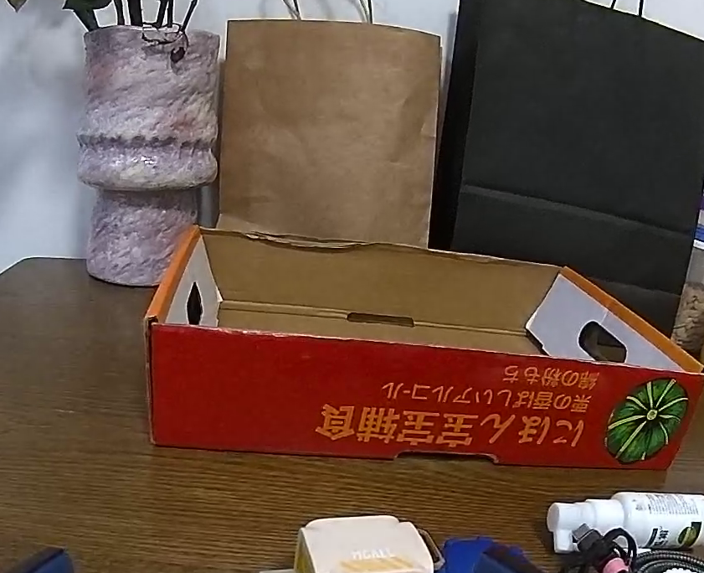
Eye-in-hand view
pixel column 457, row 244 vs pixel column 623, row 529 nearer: pixel column 623, row 529
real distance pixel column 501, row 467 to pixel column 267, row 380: 145 mm
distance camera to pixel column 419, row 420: 324 mm
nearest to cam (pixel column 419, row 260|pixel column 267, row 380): pixel column 267, row 380
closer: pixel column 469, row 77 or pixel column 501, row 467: pixel column 501, row 467
